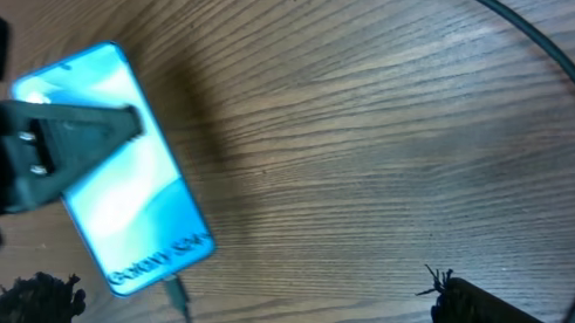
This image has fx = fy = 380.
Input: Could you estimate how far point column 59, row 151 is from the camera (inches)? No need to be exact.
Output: 9 in
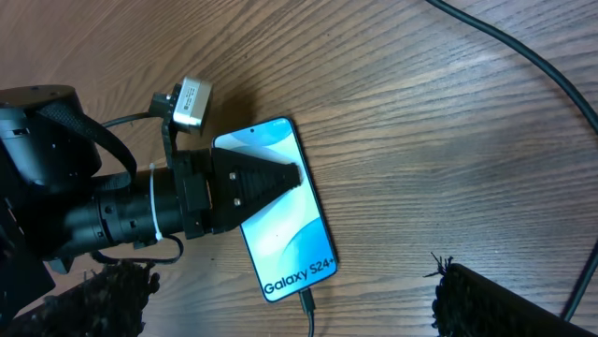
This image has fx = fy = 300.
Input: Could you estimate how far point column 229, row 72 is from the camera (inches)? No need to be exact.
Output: 13 in
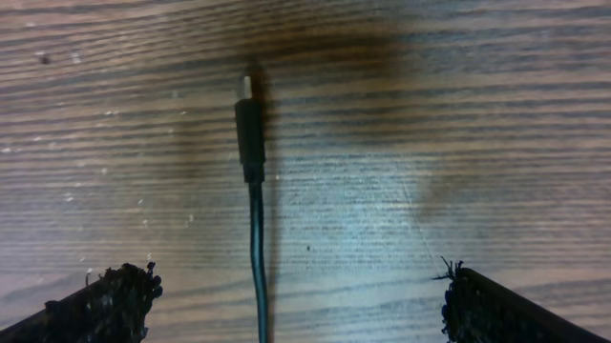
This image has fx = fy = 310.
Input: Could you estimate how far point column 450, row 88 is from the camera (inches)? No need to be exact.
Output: 4 in
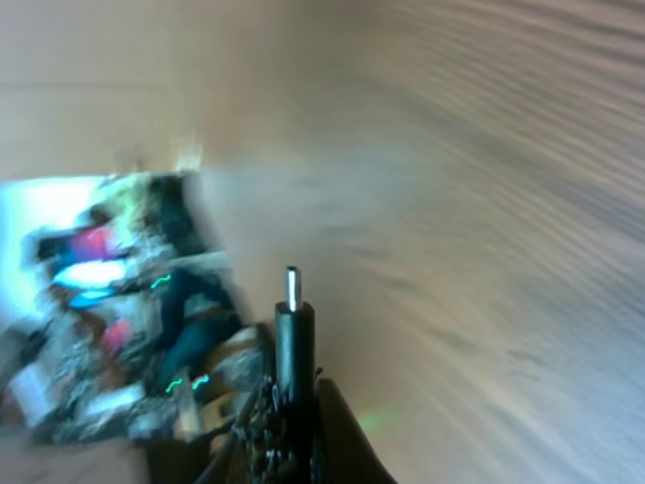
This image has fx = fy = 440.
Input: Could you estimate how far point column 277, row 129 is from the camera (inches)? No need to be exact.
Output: 15 in
